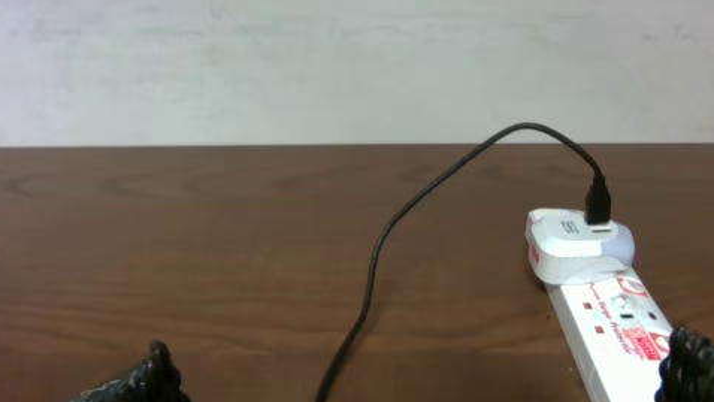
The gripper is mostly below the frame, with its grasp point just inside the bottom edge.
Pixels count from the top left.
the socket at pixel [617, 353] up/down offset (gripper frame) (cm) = down 12
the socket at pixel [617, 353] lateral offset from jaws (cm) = right 12
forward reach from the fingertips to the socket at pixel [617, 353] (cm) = 16
